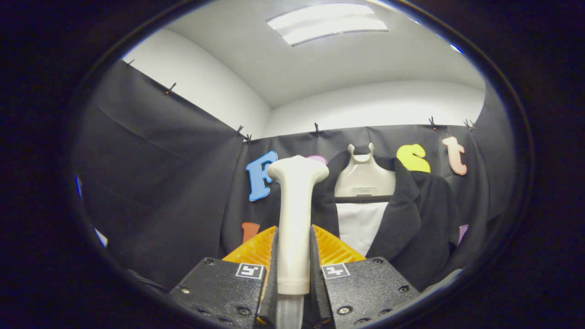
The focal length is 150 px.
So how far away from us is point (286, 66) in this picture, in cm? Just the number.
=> 135.9
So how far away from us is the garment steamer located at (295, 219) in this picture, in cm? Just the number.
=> 12.1
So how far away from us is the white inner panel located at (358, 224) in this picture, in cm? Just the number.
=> 20.5
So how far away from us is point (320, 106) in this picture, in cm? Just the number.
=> 139.0
